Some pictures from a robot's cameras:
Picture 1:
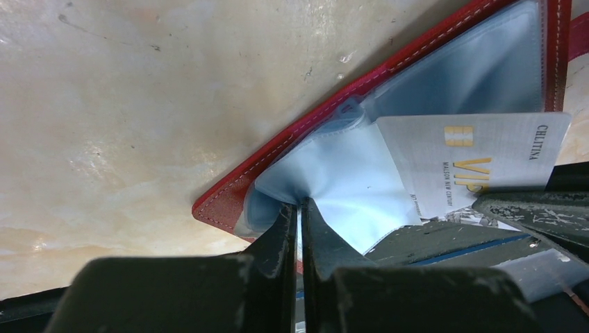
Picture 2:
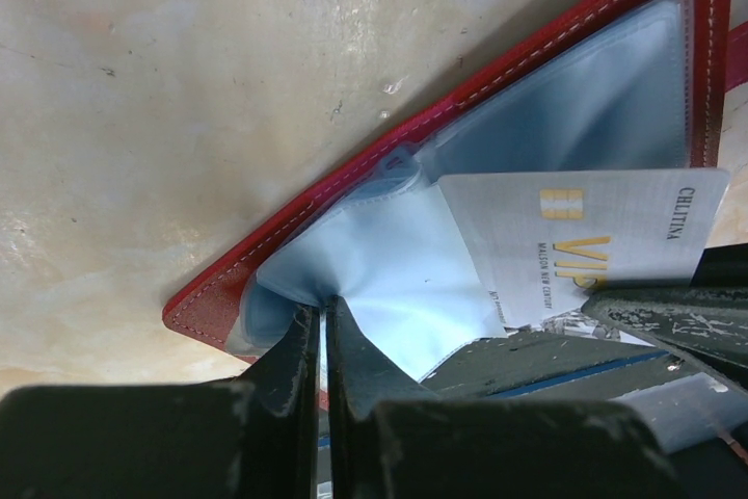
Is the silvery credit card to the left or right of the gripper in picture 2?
Right
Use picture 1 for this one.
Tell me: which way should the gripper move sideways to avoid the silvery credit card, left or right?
Left
